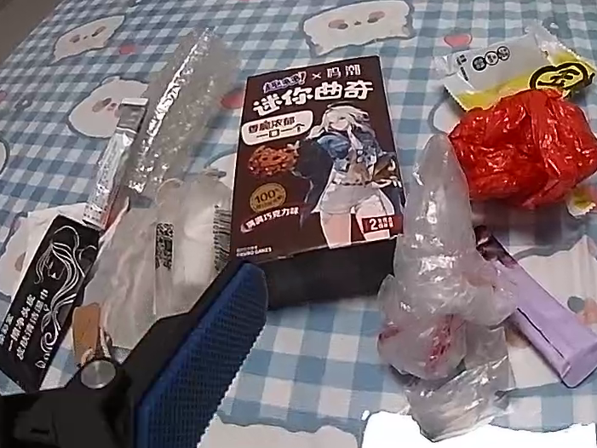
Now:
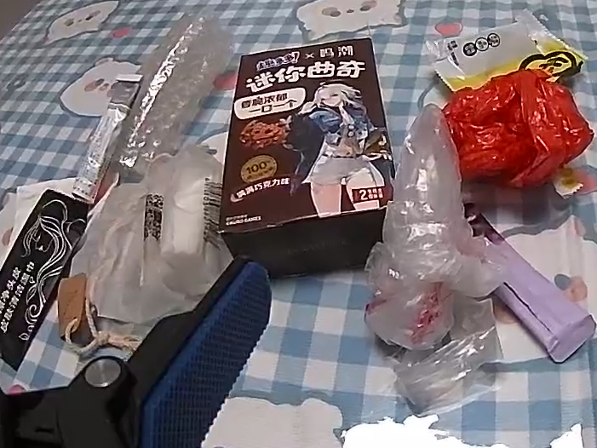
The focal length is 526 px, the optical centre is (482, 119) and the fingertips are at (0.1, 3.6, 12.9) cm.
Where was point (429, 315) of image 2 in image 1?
[442, 346]
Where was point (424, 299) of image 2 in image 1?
[437, 330]
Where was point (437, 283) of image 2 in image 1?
[449, 316]
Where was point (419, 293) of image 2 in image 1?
[431, 325]
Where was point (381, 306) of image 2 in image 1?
[393, 336]
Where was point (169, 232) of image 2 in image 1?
[180, 262]
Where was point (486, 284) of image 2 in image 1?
[499, 312]
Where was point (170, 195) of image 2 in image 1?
[180, 224]
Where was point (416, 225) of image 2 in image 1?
[426, 258]
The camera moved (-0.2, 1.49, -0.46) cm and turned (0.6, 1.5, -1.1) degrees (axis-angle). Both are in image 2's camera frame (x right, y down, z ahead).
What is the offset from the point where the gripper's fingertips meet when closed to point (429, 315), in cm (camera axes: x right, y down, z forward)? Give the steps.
Match in image 1: (442, 346)
Lens distortion: too large to triangulate
Depth: about 21.0 cm
Right of the camera: about -2.2 cm
Down from the camera: about 8.3 cm
Offset = (right, down, depth) - fingertips = (-2.2, 8.3, 21.0) - (0.1, 3.6, 12.9) = (-2.3, 4.7, 8.1) cm
If I closed now, would that point be between the fingertips? no
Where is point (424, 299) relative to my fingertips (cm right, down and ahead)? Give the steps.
Match in image 1: (437, 330)
Lens distortion: too large to triangulate
Depth: about 20.7 cm
Right of the camera: about -2.4 cm
Down from the camera: about 7.4 cm
Offset = (right, down, depth) - fingertips = (-2.4, 7.4, 20.7) - (0.1, 3.6, 12.9) = (-2.5, 3.8, 7.8) cm
If I closed now, would that point be between the fingertips? no
